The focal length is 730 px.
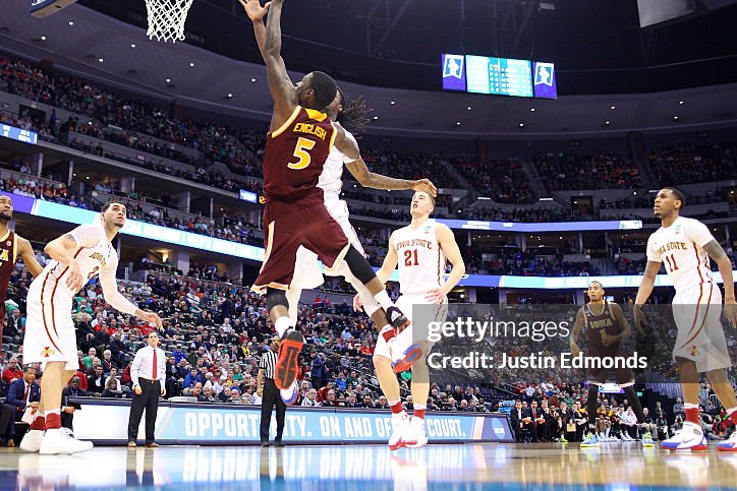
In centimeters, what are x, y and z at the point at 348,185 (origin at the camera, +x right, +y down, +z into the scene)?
(-109, -325, 3932)

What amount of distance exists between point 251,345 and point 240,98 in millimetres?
18059

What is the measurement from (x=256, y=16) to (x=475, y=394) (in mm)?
20808

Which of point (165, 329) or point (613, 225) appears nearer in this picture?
point (165, 329)

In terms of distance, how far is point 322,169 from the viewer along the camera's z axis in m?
4.64

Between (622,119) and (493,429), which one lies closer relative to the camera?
(493,429)

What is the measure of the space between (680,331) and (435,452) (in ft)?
7.67

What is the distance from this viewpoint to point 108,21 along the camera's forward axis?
27515 millimetres

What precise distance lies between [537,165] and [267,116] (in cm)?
1634

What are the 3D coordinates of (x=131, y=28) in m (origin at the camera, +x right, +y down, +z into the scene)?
(-9.45, -8.67, 28.31)

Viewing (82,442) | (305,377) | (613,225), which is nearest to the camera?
(82,442)

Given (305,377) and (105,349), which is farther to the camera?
(305,377)

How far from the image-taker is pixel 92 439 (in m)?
9.82

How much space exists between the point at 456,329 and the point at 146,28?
18.6 metres

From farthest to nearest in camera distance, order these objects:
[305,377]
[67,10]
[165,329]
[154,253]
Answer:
[154,253] > [67,10] > [165,329] > [305,377]

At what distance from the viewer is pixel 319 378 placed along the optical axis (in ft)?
59.9

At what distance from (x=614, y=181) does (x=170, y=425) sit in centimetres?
3607

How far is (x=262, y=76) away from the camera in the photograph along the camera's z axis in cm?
3313

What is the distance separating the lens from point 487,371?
29.0 metres

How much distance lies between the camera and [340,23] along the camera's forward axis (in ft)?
120

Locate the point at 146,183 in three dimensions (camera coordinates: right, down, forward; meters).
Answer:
(-10.26, -2.86, 32.88)

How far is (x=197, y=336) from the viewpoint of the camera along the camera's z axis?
21066 mm

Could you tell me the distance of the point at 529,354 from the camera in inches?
1203
